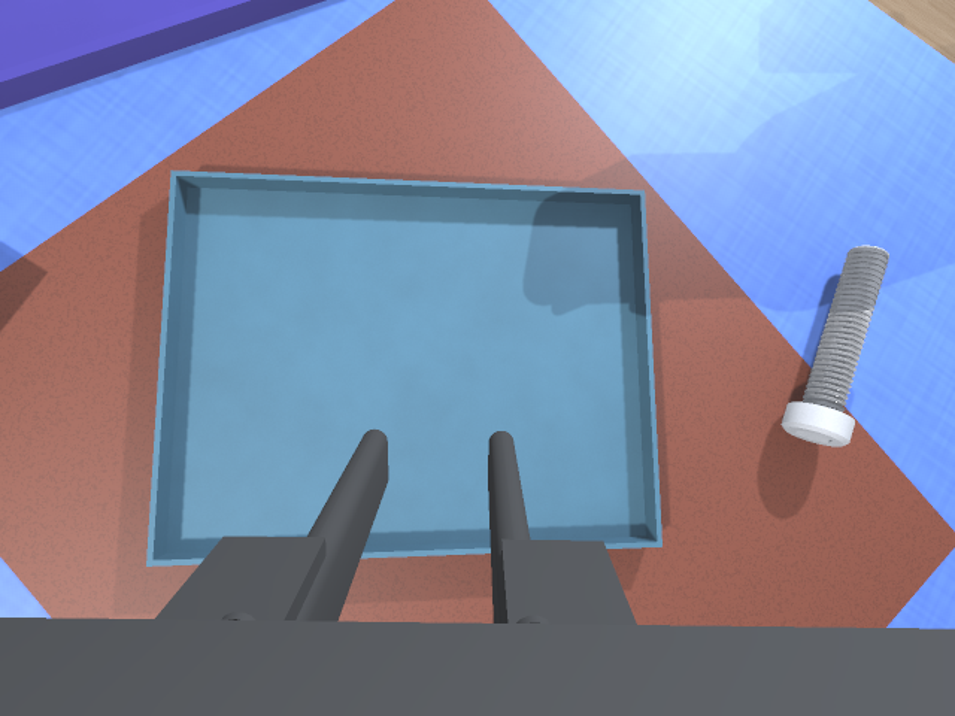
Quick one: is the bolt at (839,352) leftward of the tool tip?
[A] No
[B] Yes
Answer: A
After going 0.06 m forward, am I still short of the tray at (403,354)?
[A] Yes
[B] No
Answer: A
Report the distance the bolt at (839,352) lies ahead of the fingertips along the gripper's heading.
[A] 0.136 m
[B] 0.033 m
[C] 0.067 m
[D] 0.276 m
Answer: A
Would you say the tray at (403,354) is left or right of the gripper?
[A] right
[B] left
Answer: B
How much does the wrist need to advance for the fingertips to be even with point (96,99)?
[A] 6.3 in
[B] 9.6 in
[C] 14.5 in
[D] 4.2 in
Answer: A
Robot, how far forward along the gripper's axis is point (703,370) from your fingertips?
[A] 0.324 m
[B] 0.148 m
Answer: B
